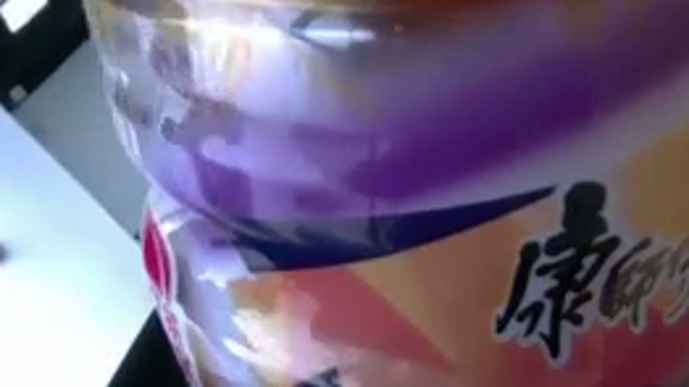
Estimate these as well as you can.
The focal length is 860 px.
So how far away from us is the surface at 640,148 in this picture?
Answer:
66 millimetres
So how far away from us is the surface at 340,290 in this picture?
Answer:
70 millimetres
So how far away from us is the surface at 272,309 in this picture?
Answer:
73 millimetres
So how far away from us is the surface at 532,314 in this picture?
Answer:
70 millimetres
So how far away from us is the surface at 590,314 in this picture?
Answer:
71 millimetres
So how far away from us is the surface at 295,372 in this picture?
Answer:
74 millimetres
